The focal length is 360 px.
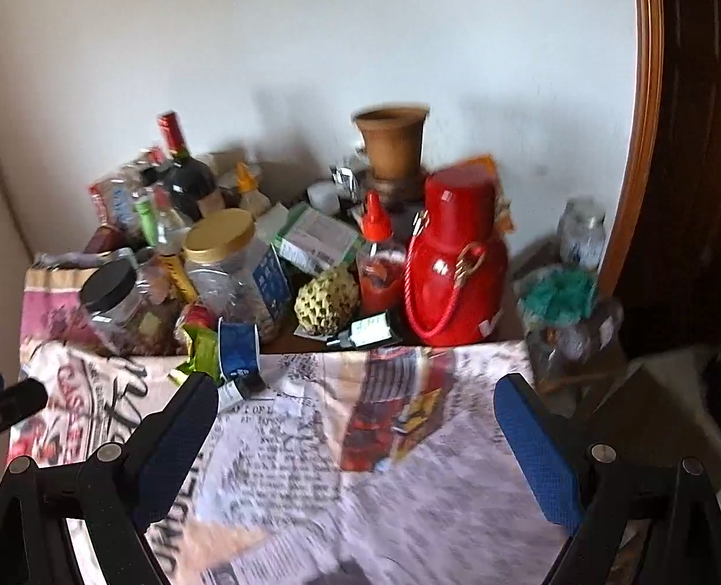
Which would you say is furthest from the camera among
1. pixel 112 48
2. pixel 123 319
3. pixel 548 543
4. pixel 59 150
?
pixel 59 150

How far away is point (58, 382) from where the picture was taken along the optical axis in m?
0.39

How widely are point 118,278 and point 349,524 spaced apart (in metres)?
0.39

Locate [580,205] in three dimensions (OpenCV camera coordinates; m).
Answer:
(0.454, -0.174, 0.621)

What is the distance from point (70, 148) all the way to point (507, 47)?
92.1 cm

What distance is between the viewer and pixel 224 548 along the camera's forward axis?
266 mm

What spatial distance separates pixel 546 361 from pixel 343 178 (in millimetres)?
516

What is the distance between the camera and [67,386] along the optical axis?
39.4cm

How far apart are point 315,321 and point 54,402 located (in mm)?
440

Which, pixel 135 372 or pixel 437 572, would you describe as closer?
pixel 437 572

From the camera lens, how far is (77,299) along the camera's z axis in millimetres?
482

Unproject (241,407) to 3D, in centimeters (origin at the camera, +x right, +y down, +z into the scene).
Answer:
(-14.0, 13.7, 39.4)

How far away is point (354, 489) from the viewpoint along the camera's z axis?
0.31 m

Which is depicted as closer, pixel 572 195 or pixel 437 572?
pixel 437 572

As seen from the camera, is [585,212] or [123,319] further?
[585,212]

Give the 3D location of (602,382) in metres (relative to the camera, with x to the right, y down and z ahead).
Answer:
(0.498, 0.189, 0.601)

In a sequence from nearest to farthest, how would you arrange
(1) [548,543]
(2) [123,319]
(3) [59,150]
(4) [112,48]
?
1. (1) [548,543]
2. (2) [123,319]
3. (4) [112,48]
4. (3) [59,150]

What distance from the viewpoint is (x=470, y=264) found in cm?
30.5

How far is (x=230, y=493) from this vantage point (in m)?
0.31

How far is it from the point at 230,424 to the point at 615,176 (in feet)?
2.72

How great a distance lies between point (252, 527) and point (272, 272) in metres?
0.30

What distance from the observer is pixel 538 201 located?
0.65 m

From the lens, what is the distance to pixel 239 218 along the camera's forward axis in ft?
1.36
